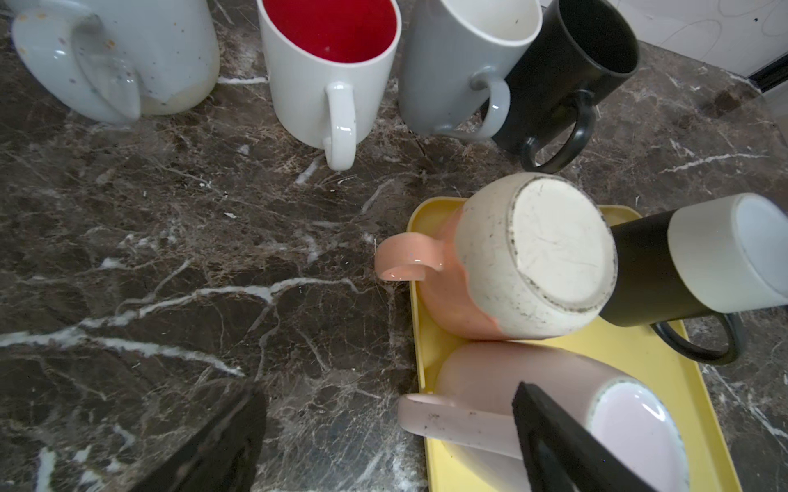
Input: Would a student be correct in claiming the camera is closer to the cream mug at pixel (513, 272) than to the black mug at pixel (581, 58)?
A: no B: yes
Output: B: yes
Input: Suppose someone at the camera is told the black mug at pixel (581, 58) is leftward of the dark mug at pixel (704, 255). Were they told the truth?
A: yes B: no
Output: A: yes
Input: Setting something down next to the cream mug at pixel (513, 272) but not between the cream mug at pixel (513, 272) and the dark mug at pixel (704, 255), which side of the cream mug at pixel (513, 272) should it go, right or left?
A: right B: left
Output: B: left
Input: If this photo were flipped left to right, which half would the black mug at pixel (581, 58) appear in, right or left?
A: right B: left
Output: B: left
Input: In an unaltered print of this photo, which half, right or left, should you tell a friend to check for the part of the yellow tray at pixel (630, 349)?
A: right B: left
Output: A: right
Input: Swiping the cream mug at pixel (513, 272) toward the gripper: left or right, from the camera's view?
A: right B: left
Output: B: left
